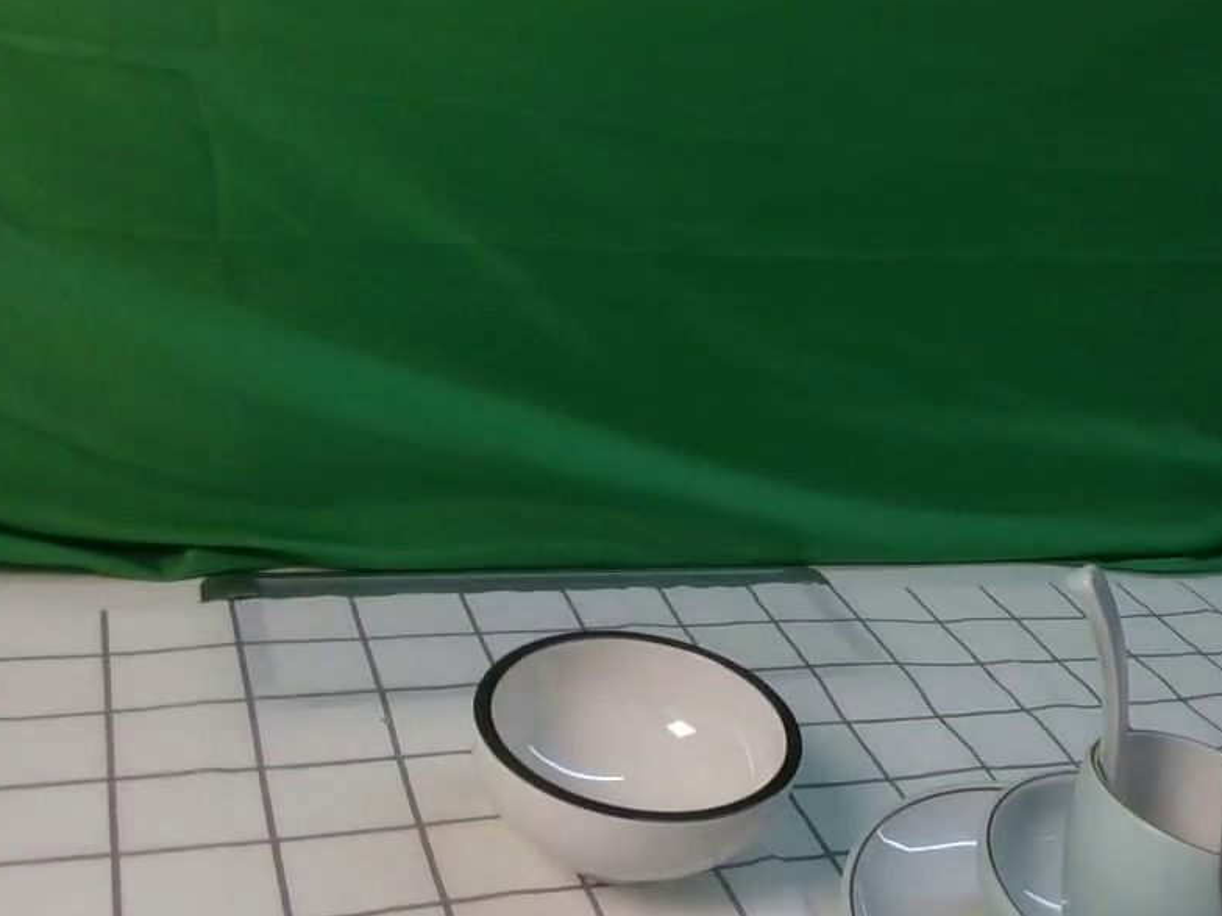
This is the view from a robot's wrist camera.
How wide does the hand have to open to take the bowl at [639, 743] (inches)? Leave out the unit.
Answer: 4.2
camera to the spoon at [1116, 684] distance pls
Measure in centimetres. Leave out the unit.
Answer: 46.0
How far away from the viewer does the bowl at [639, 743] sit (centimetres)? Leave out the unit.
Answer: 51.4
